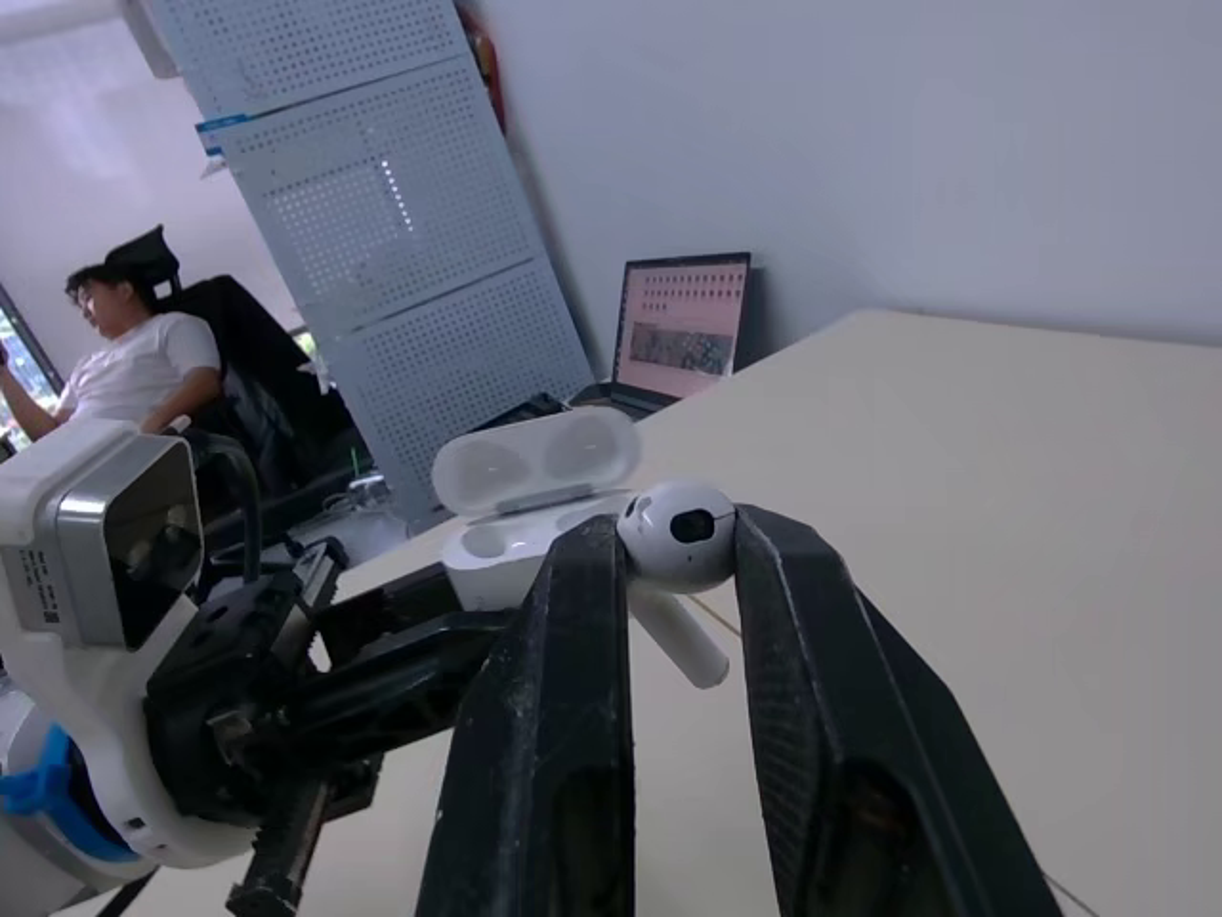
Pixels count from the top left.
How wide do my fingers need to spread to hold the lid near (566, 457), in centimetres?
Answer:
about 2.0 centimetres
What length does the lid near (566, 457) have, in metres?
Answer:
about 0.047 metres
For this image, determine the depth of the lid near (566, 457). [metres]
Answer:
about 0.167 metres
